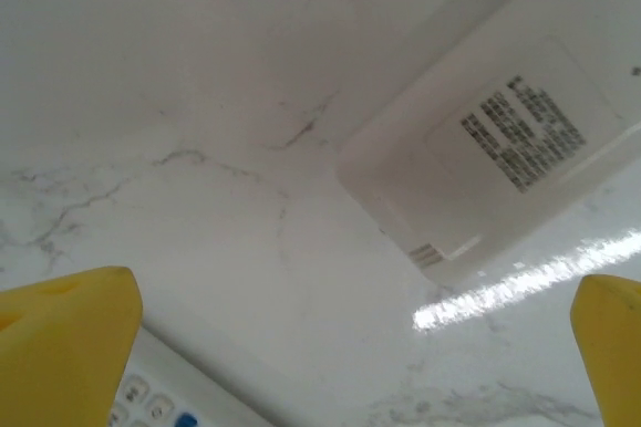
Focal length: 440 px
does the gripper's pointing line pass within 4 cm of the smooth white remote control -> no
Give me the depth of the smooth white remote control. I need it in cm. A rough figure will do. -> ~14 cm
